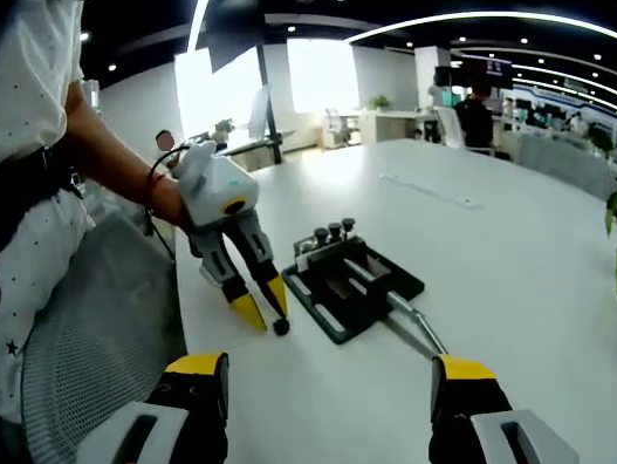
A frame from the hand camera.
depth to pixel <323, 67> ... 400 centimeters
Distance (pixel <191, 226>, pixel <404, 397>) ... 27 centimeters
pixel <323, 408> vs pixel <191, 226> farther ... Pixel <191, 226>
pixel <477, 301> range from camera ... 24 centimeters
